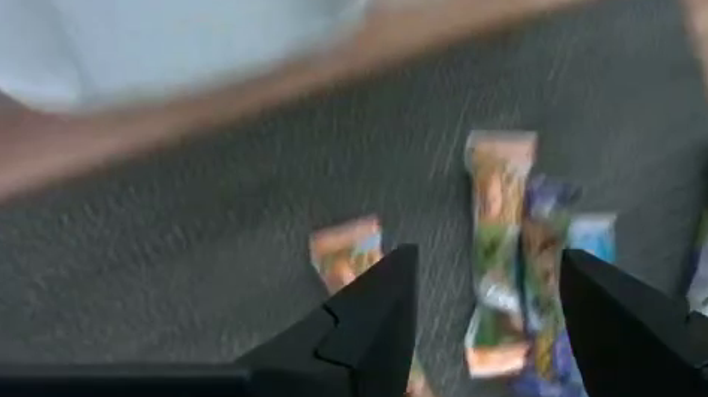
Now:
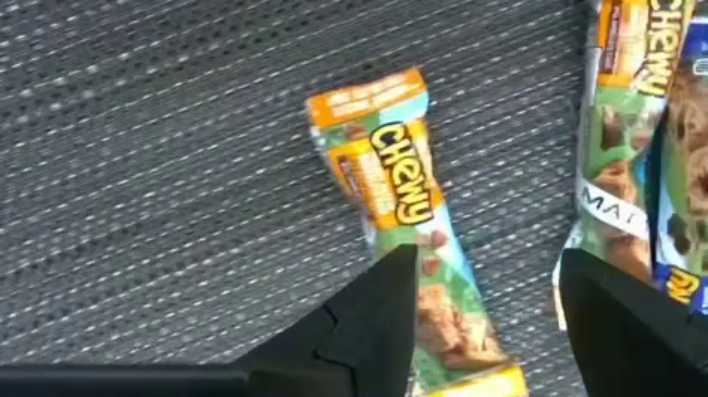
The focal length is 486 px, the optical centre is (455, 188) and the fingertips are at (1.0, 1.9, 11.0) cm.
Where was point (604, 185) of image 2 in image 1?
[490, 279]
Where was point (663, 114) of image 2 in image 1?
[519, 234]
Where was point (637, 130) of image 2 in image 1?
[504, 245]
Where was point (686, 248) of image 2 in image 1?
[543, 317]
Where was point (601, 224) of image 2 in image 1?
[491, 305]
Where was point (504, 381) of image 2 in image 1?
out of view
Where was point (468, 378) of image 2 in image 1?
out of view
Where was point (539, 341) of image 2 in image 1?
[461, 393]
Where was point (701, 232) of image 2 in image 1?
[550, 306]
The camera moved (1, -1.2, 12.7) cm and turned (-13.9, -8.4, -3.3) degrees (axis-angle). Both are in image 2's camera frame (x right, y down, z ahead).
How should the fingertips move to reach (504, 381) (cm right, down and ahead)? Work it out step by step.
Same point in image 1: out of view, so can't triangulate
Depth by eye: about 20.0 cm
Right of the camera = (x - centre x) * depth / focal length = (504 - 455) * 20.0 / 486 = 2.0 cm
Down from the camera = (y - centre y) * depth / focal length = (381 - 188) * 20.0 / 486 = 7.9 cm
Offset = (right, down, depth) - fingertips = (2.0, 7.9, 20.0) - (1.0, 1.9, 11.0) = (1.0, 6.0, 9.0) cm
Between the fingers? no
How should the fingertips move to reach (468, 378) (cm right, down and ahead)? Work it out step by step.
Same point in image 1: out of view, so can't triangulate
Depth by eye: about 19.5 cm
Right of the camera = (x - centre x) * depth / focal length = (468 - 455) * 19.5 / 486 = 0.5 cm
Down from the camera = (y - centre y) * depth / focal length = (378 - 188) * 19.5 / 486 = 7.6 cm
Offset = (right, down, depth) - fingertips = (0.5, 7.6, 19.5) - (1.0, 1.9, 11.0) = (-0.5, 5.7, 8.5) cm
Between the fingers? no
